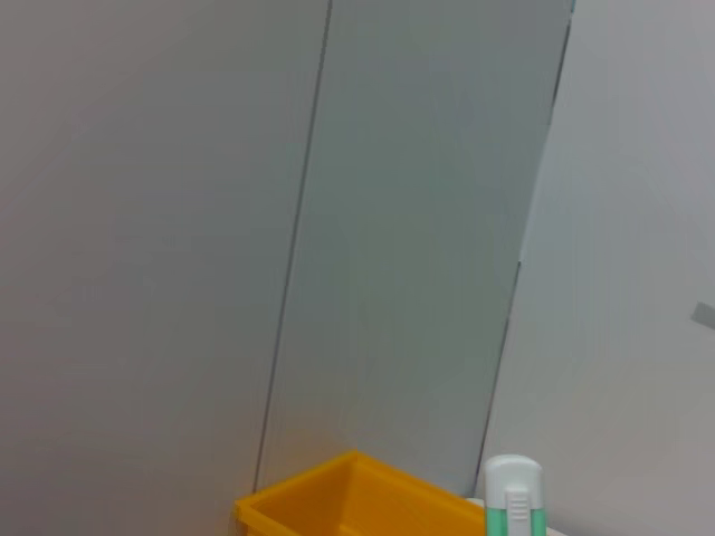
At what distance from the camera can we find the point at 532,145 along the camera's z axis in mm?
738

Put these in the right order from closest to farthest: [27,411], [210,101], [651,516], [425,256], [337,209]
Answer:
[27,411], [210,101], [337,209], [425,256], [651,516]

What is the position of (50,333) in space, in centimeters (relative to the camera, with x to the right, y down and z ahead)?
(-14.0, 2.9, 32.2)

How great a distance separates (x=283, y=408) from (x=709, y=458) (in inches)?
18.34

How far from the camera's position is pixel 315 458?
0.53m

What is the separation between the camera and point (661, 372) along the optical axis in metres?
0.71

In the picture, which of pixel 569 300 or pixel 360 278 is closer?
pixel 360 278

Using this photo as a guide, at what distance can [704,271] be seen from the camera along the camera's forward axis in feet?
2.24

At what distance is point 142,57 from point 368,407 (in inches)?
13.73

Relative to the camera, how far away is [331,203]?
473 mm

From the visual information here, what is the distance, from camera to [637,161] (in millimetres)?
710

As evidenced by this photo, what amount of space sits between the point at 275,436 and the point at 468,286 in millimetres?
289

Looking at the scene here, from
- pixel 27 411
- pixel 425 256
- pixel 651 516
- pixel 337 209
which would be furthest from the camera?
pixel 651 516

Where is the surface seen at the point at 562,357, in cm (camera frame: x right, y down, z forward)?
(23.6, 9.7, 76.1)

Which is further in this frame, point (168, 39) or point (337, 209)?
point (337, 209)

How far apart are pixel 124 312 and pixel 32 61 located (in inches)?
5.04

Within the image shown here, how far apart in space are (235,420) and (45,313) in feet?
0.53

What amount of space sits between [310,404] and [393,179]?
0.18 m

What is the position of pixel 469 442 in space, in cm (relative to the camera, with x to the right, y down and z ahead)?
(13.7, 19.7, 78.3)

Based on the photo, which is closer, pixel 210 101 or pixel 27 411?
pixel 27 411

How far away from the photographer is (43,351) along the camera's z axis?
321 mm

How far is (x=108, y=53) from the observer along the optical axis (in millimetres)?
315

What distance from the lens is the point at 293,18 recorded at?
40.5 cm
